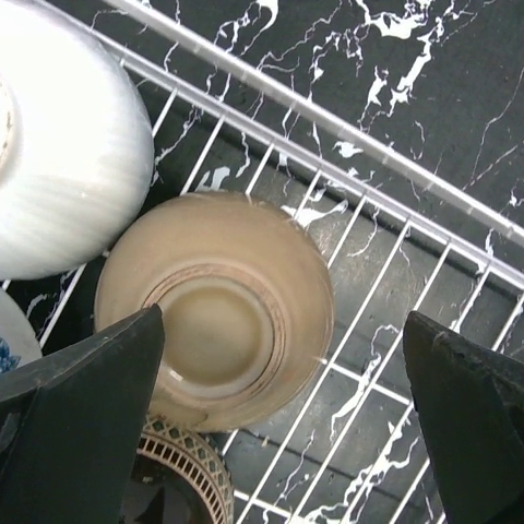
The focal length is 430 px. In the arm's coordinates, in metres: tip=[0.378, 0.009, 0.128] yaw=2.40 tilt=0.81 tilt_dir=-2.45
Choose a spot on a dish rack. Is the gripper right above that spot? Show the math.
Dish rack: at (396, 261)
Where the gripper would land: (278, 316)
Gap right in the picture ≈ 0.087 m
Gap up in the picture ≈ 0.013 m
Picture right, in the arm's axes = (cos(yaw), sin(yaw)) = (cos(2.40), sin(2.40)) = (-0.737, 0.675)
Picture up, in the arm's axes = (-sin(yaw), cos(yaw)) = (-0.675, -0.737)
Move = gap right × picture right + gap up × picture up = 0.087 × (-0.737, 0.675) + 0.013 × (-0.675, -0.737) = (-0.073, 0.049) m
Target = tip + move = (0.378, 0.009) + (-0.073, 0.049) = (0.305, 0.058) m
Distance to move = √((-0.073)² + 0.049²) = 0.088 m
Lined up (within 0.02 m)? 0.088 ≥ 0.02, so no
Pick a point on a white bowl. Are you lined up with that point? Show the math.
White bowl: at (49, 142)
Where the gripper would land: (278, 316)
Gap right in the picture ≈ -0.079 m
Gap up in the picture ≈ 0.062 m
Picture right, in the arm's axes = (cos(yaw), sin(yaw)) = (cos(2.40), sin(2.40)) = (-0.737, 0.675)
Picture up, in the arm's axes = (-sin(yaw), cos(yaw)) = (-0.675, -0.737)
Move = gap right × picture right + gap up × picture up = -0.079 × (-0.737, 0.675) + 0.062 × (-0.675, -0.737) = (0.016, -0.099) m
Target = tip + move = (0.378, 0.009) + (0.016, -0.099) = (0.394, -0.090) m
Distance to move = √(0.016² + (-0.099)²) = 0.100 m
Lined up (within 0.02 m)? 0.100 ≥ 0.02, so no
